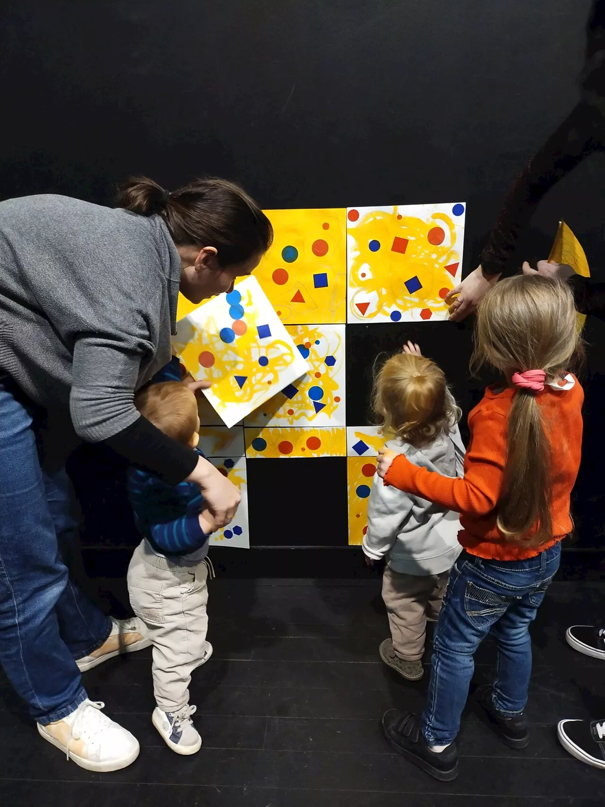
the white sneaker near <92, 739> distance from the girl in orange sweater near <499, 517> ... 99 centimeters
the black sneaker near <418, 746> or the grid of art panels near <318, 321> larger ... the grid of art panels
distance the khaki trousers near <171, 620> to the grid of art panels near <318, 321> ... 79 centimeters
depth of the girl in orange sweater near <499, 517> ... 131 centimeters
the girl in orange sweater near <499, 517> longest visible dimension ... 95 centimeters
